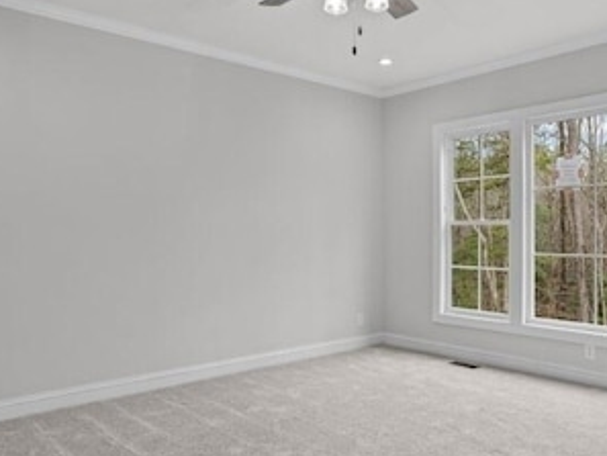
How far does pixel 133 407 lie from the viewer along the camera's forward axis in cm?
412

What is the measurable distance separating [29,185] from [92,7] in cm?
122

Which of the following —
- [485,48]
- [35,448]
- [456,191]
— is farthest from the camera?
[456,191]

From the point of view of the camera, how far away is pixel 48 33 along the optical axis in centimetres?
418

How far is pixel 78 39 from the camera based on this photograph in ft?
14.1

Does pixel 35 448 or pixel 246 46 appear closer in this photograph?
pixel 35 448

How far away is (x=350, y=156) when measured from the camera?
5.92 metres

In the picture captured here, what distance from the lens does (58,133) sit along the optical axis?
419 cm

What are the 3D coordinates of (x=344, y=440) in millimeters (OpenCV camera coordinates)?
(238, 1188, 3363)

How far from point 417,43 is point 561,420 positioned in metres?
2.90

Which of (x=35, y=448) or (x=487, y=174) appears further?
(x=487, y=174)

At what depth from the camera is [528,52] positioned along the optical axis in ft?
15.7

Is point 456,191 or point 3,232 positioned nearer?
point 3,232

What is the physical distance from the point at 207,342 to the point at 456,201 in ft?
8.48

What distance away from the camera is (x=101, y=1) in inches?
159

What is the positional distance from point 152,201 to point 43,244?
80cm

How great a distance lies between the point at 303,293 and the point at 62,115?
244cm

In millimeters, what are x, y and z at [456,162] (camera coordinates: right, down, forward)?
(1449, -607, 5630)

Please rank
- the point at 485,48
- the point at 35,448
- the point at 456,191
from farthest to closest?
the point at 456,191
the point at 485,48
the point at 35,448

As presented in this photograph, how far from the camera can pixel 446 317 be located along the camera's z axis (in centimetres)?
550

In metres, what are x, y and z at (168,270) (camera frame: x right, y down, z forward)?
(-0.98, 0.33, 4.68)

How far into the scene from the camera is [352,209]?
19.5ft

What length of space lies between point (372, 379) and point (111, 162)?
249cm
